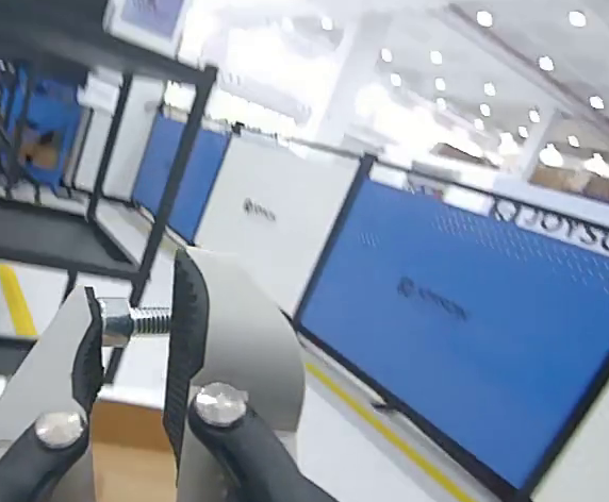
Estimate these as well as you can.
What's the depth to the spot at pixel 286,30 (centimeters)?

about 560.1 centimeters

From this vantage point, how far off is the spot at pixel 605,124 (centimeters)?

about 593.7 centimeters

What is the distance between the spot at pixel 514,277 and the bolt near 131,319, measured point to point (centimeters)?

about 242.8 centimeters

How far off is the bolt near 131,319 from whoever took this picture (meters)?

about 0.112 meters

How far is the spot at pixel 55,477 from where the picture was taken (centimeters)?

about 6.9 centimeters

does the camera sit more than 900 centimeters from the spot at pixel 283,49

no

